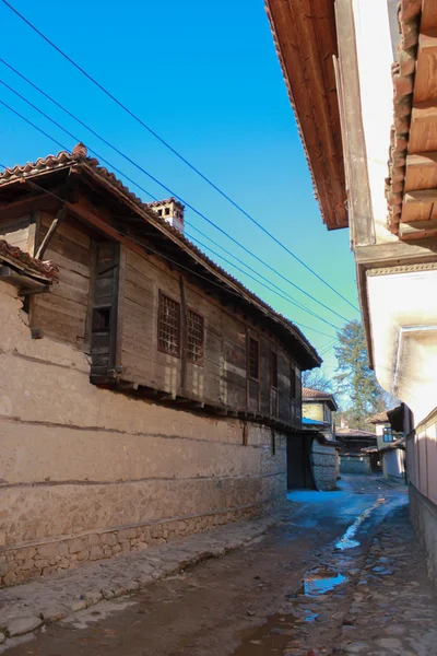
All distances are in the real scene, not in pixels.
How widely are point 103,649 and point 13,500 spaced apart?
8.55ft

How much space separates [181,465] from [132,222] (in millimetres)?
5335

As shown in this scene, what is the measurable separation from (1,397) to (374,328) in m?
4.88

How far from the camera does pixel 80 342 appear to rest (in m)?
8.59

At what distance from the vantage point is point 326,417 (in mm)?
35562

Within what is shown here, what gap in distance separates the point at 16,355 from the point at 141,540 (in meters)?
4.44

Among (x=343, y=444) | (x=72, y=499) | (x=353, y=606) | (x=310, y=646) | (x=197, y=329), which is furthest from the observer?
(x=343, y=444)

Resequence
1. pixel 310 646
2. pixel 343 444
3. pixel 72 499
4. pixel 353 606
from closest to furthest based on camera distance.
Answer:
pixel 310 646
pixel 353 606
pixel 72 499
pixel 343 444

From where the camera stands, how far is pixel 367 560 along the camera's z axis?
9695mm

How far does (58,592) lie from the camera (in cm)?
649

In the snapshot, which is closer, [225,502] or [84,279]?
[84,279]

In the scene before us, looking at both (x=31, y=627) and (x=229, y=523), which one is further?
(x=229, y=523)

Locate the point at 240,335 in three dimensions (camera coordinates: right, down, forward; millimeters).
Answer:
(647, 205, 14703)

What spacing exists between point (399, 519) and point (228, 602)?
404 inches

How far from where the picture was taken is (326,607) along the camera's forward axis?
6.69 m

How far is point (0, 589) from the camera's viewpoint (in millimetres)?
6383

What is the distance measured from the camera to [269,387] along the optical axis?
16.8 m

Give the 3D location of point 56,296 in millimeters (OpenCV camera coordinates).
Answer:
(-2607, -500, 8180)

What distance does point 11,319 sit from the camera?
23.5ft

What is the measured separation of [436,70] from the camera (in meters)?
2.45

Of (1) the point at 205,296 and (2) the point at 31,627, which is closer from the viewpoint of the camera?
(2) the point at 31,627

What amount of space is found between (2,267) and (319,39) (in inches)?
189

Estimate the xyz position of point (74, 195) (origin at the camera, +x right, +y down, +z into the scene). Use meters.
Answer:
(-2.25, -2.08, 7.98)
